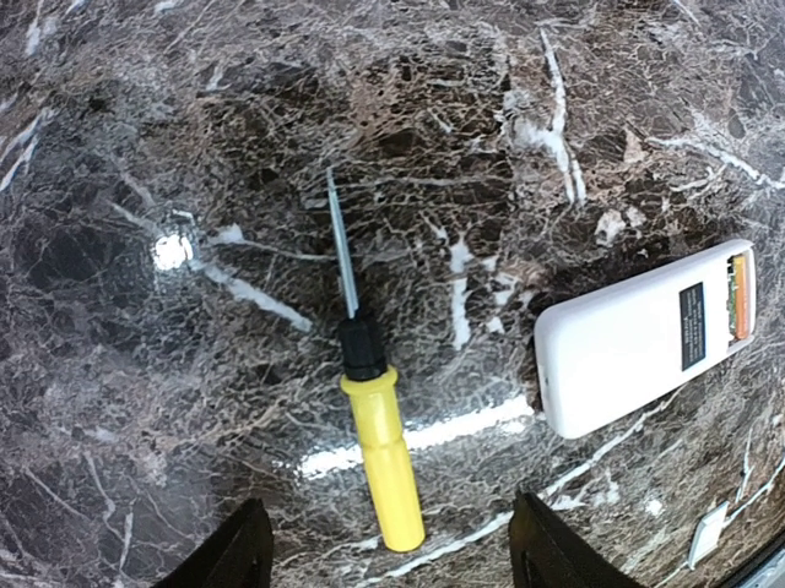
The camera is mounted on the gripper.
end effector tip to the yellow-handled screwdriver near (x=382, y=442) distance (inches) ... 1.7
